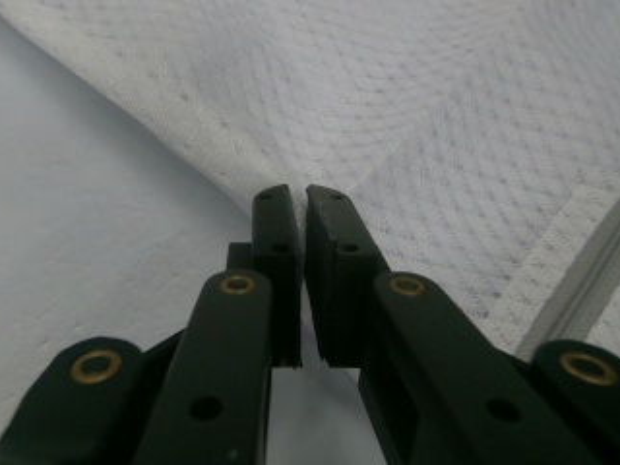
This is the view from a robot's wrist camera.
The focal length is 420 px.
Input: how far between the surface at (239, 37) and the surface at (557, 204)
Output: Approximately 4.7 inches
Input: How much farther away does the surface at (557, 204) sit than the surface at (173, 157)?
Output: Approximately 0.9 inches
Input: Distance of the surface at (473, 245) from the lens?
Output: Approximately 5.3 inches
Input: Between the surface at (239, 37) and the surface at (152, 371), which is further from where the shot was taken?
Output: The surface at (239, 37)
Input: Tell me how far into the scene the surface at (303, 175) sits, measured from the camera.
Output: Approximately 4.8 inches
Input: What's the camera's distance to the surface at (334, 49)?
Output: Approximately 6.0 inches
